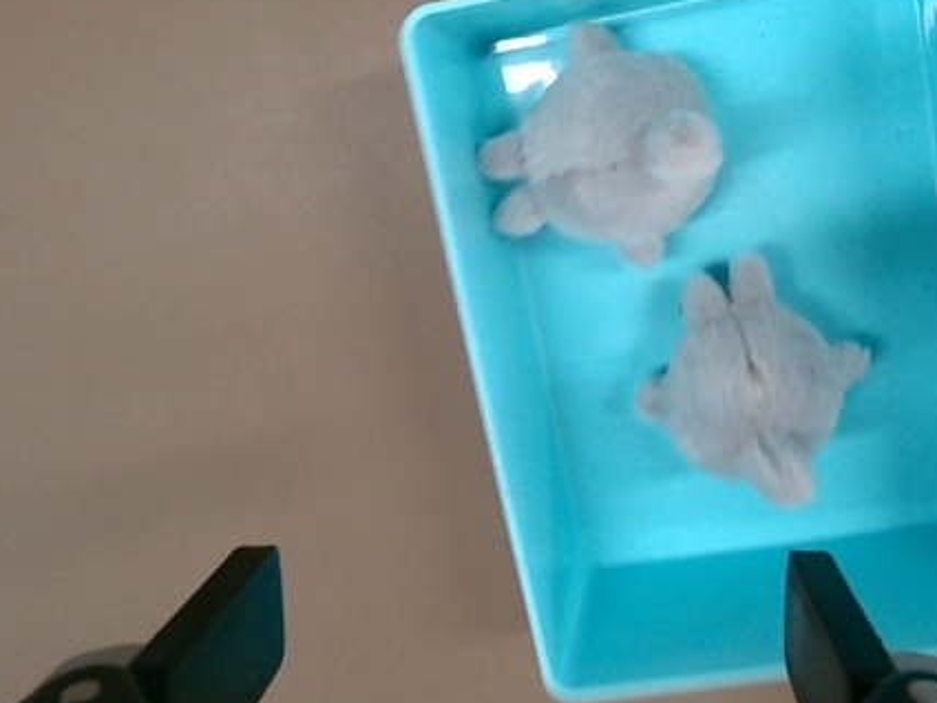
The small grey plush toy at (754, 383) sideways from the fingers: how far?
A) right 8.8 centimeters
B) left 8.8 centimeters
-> A
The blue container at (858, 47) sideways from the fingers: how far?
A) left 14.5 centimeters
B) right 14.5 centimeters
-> B
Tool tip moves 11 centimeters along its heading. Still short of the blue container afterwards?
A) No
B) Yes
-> B
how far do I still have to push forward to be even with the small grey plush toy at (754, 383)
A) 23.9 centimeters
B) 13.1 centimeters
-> A
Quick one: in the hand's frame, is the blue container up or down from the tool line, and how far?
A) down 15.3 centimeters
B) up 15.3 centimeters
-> B
